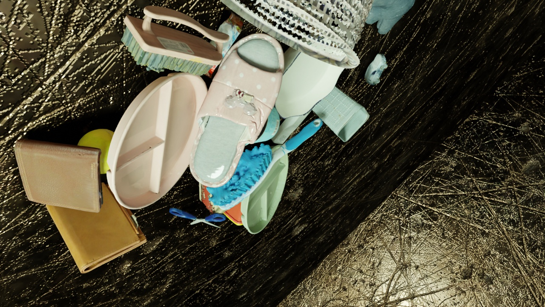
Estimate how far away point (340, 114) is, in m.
0.914
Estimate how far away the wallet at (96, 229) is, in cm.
62.0
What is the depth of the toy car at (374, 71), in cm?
102.3
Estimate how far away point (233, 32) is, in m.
0.592
